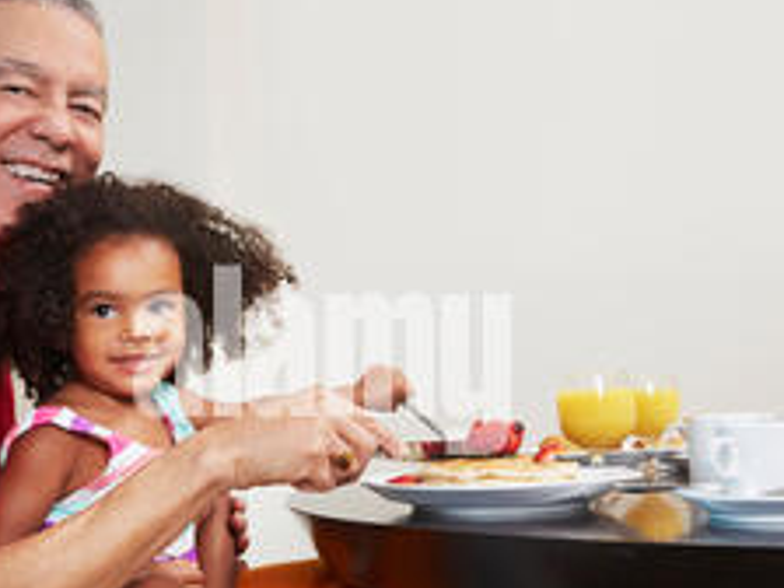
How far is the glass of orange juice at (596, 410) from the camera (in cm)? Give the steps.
Edge pixels: (555, 413), (637, 413)
Actual span: about 12.2 cm
Apparent span = 637 - 555 = 82 px
Focal length: about 1220 px
Distance from the camera = focal length * actual span / apparent span = 1220 * 12.2 / 82 = 181.5 cm
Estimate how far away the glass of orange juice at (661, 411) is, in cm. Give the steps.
Edge pixels: (651, 379), (651, 443)
Actual span: about 9.8 cm
Apparent span = 443 - 379 = 64 px
Distance from the camera = focal length * actual span / apparent span = 1220 * 9.8 / 64 = 186.8 cm
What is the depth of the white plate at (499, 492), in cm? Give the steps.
Edge pixels: (361, 483), (638, 478)
Actual span: about 25.8 cm
Apparent span = sqrt((638 - 361)^2 + (483 - 478)^2) = 277 px
Distance from the camera = focal length * actual span / apparent span = 1220 * 25.8 / 277 = 113.6 cm
